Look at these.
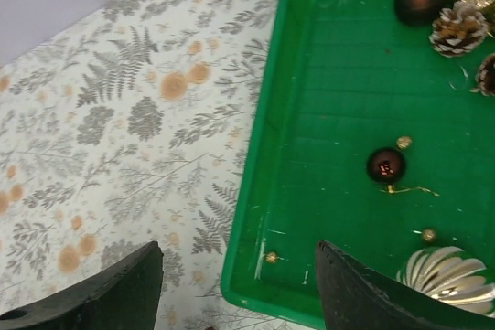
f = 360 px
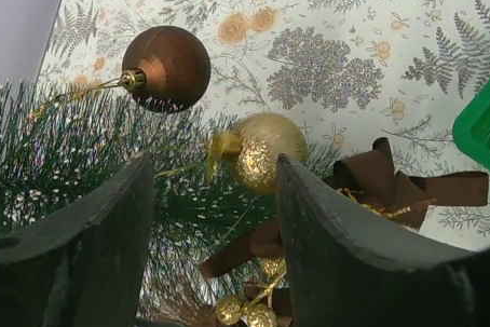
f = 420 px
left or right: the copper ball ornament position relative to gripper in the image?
left
